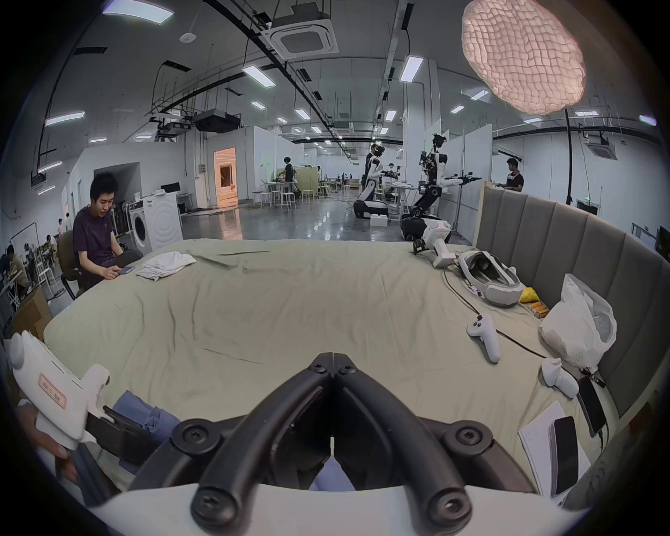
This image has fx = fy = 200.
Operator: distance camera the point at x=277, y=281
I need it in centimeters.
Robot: 60.9 centimeters
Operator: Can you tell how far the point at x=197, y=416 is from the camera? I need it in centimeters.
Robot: 20.2 centimeters
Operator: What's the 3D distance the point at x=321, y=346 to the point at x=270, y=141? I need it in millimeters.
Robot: 7925 millimeters
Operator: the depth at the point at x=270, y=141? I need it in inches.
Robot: 242.3 inches
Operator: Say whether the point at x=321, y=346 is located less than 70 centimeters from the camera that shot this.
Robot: yes
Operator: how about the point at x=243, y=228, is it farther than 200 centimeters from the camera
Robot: yes
